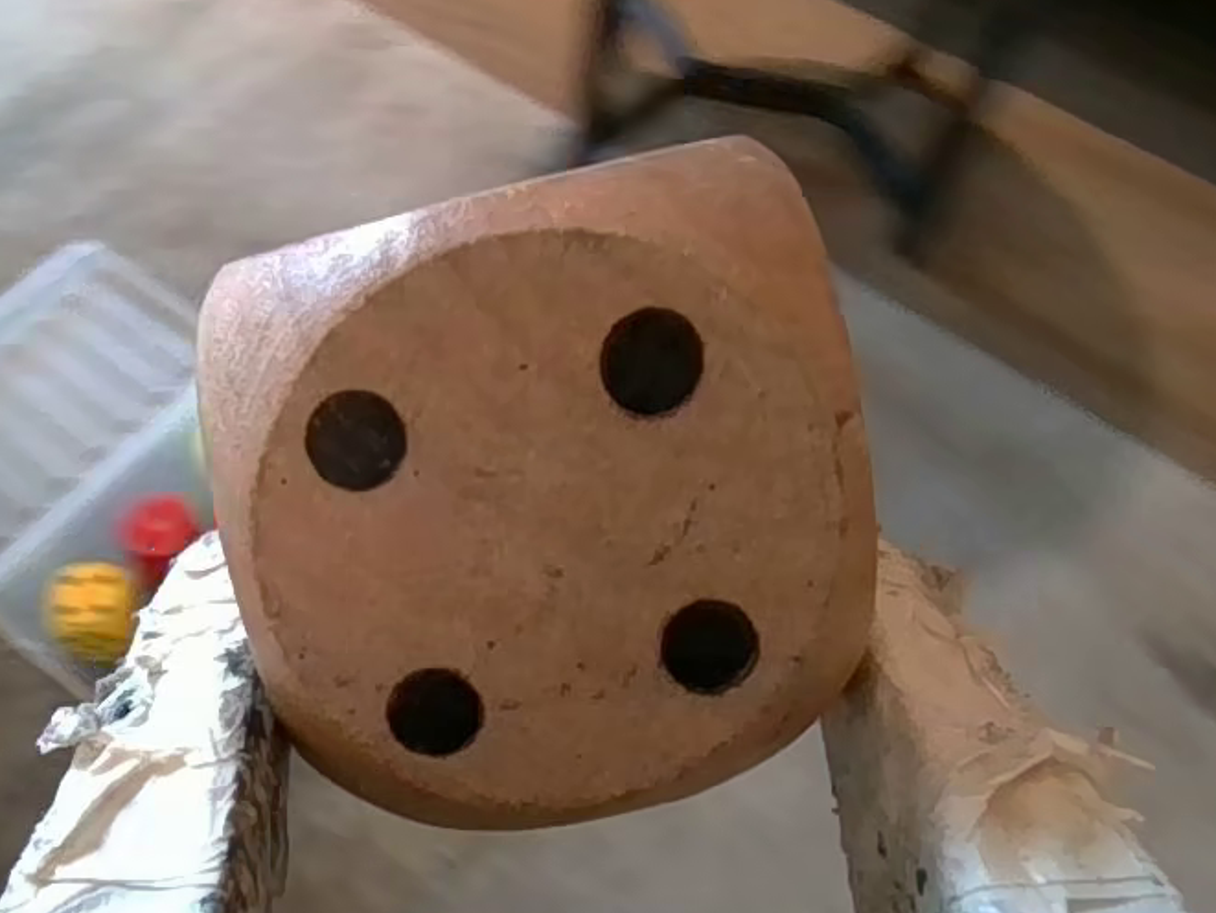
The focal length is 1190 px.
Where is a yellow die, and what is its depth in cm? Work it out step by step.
Location: (92, 599)
Edge pixels: (80, 657), (98, 563)
Size in the image = sqrt((98 - 80)^2 + (657 - 563)^2) = 96 px
True size ≈ 6.3 cm
Distance = focal length * true size / size in the image = 1190 * 6.3 / 96 = 78.1 cm
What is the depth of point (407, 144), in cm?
103.6
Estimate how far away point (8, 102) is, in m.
1.060
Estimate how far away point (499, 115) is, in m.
1.053
